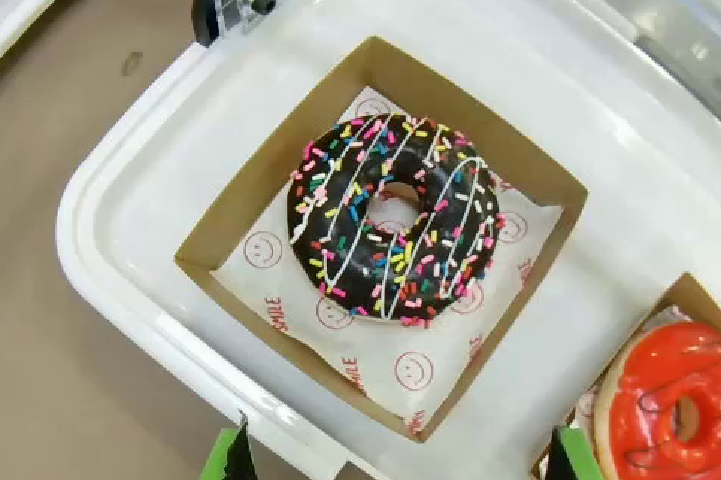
Operator: Scanning the photo bottom row first and moving up, which gets encountered later, the red donut at (668, 456) or the sprinkled donut at (412, 272)?
Robot: the sprinkled donut
Operator: Looking from the camera, should the label 'the red donut at (668, 456) is on the left of the sprinkled donut at (412, 272)' be rejected?
Robot: yes
Operator: With pixel x growing to the right, is the x of the sprinkled donut at (412, 272) minus the x of the red donut at (668, 456) negative or positive?
Robot: negative
